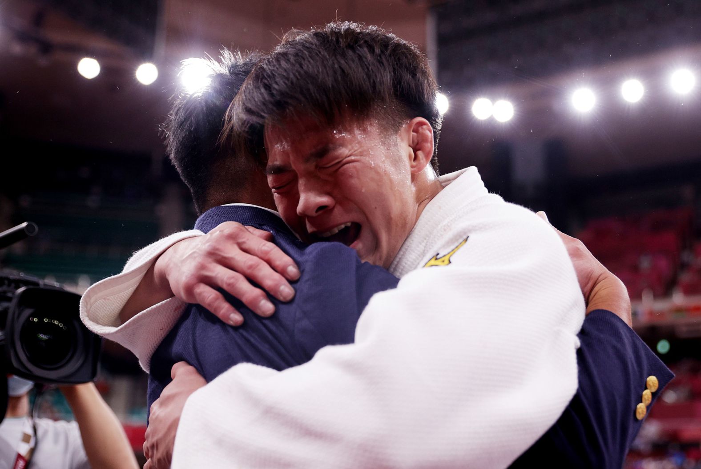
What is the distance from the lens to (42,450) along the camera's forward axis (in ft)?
6.64

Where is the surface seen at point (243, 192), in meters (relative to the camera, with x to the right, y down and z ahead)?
(-0.19, -0.07, 1.06)

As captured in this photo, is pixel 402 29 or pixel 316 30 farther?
pixel 402 29

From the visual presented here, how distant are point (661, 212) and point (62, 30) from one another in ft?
22.8

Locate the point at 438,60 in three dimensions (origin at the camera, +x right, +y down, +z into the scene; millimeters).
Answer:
(833, -1648, 5797)

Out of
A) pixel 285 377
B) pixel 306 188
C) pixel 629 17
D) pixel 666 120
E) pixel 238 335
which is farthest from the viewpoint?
pixel 666 120

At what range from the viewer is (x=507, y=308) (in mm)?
666

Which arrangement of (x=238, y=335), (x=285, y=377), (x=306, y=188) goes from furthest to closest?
1. (x=306, y=188)
2. (x=238, y=335)
3. (x=285, y=377)

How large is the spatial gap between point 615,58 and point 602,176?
258 centimetres

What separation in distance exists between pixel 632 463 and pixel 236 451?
6.39 metres

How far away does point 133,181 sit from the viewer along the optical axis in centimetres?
769

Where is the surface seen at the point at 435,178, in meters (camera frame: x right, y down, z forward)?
(0.16, -0.10, 1.13)

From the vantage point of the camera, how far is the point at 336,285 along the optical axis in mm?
733

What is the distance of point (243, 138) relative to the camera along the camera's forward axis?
102 cm

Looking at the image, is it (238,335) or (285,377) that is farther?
(238,335)

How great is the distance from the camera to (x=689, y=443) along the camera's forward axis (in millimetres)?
5727

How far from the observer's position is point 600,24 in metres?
5.52

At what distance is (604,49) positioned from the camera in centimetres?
546

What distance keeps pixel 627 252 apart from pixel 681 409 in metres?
1.91

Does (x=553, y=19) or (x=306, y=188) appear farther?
(x=553, y=19)

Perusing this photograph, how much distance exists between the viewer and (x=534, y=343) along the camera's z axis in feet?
2.14

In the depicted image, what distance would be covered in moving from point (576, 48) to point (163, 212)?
5092mm

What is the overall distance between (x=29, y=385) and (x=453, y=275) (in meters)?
1.96
